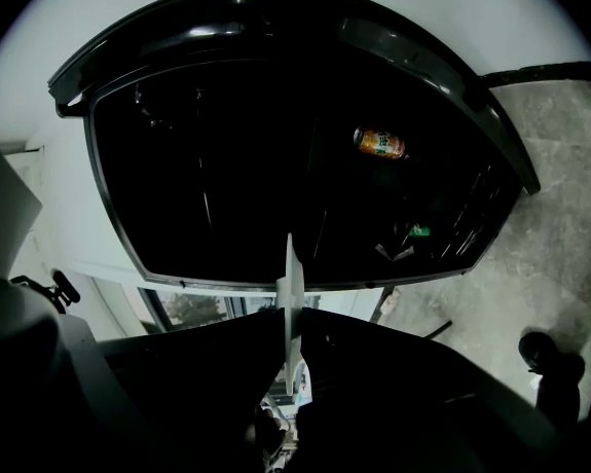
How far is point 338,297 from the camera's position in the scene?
2.710ft

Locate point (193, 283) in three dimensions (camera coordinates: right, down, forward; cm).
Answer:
(-19.7, 9.1, 26.4)

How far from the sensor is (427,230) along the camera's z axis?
397 millimetres

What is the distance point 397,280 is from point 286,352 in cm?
33.0

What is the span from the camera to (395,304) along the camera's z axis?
31.88 inches

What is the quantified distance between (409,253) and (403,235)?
0.07 m

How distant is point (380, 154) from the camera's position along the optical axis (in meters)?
0.30

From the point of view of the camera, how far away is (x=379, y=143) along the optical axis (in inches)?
10.90

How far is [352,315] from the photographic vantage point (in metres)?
0.89

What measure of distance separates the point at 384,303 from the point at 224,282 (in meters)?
0.96

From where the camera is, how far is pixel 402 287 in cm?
78.2

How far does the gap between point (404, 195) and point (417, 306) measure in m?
0.59

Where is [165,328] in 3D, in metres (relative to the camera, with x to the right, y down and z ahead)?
(-1.259, 0.903, 1.131)

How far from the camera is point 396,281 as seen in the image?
320mm

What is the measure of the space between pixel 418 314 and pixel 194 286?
3.177 feet

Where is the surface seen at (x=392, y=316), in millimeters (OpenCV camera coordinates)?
(608, 504, 831)

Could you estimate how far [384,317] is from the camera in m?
0.89
